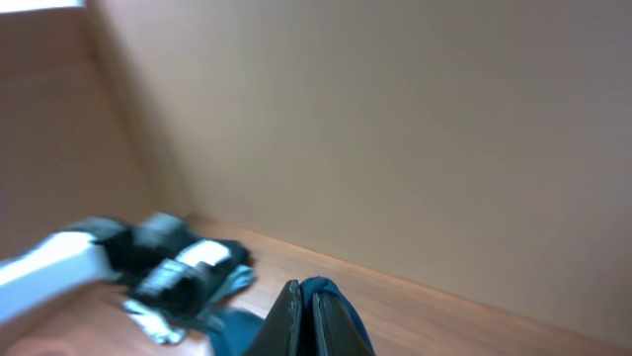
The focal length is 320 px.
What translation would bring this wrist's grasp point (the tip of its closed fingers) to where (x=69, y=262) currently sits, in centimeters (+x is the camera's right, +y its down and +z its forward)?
(-30.5, 7.2, 30.2)

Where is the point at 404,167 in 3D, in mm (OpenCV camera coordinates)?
(188, -19, 660)

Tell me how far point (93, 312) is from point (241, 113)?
0.700 meters

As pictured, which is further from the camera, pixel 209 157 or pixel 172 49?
pixel 209 157

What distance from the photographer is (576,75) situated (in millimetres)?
438

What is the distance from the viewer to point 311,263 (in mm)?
945

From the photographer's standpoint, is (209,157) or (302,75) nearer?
(302,75)

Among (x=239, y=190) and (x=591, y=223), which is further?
(x=239, y=190)

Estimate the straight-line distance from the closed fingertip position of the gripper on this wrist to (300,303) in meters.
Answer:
0.017

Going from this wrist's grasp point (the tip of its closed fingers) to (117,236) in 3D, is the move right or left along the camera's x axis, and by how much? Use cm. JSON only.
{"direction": "left", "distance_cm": 26.9}

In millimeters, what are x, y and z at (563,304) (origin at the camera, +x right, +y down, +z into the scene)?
(508, 257, 643)

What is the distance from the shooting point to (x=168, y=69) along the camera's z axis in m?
0.868

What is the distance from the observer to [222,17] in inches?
27.07

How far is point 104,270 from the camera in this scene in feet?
1.409

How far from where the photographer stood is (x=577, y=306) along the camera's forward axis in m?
0.629

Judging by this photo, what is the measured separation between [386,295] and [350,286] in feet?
0.321

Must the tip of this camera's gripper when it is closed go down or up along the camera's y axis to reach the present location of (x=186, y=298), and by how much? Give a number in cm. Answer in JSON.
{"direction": "down", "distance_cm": 13.7}

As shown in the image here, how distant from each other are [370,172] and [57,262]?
55.8 cm

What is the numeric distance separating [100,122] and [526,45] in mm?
1044

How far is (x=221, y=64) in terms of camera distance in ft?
2.499

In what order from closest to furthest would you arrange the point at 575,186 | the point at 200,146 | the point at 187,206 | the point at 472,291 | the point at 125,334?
the point at 575,186 → the point at 472,291 → the point at 125,334 → the point at 200,146 → the point at 187,206

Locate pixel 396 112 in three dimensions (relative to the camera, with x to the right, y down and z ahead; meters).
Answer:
(0.158, -0.122, 0.604)

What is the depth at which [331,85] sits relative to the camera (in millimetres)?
643

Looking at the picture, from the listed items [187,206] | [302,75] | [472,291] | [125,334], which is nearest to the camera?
[302,75]

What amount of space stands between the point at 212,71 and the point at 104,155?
1.500 ft

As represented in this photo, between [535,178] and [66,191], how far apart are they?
43.82 inches

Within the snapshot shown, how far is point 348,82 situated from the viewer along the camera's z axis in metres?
0.621
